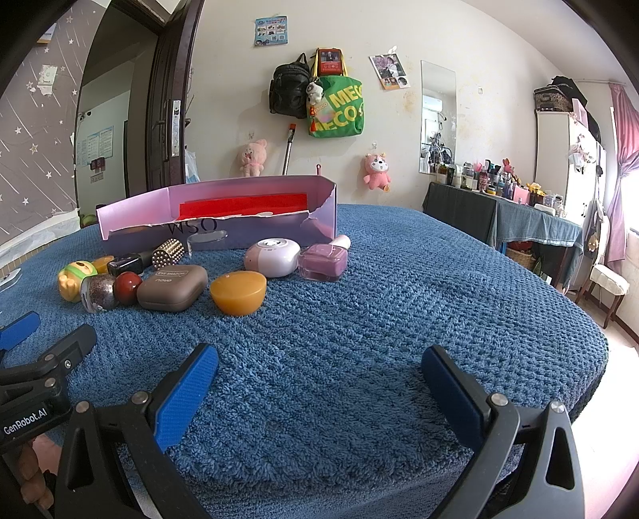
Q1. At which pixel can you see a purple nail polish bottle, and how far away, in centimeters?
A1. (322, 262), 19.3 cm

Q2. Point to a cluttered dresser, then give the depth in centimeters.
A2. (499, 187), 133.1 cm

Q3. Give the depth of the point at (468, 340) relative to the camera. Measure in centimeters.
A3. approx. 12.3 cm

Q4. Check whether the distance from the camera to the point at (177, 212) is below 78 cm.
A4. yes

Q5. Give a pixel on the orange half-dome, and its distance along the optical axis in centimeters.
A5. (238, 292), 14.5 cm

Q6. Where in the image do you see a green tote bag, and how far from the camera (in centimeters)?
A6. (340, 107), 111.7 cm

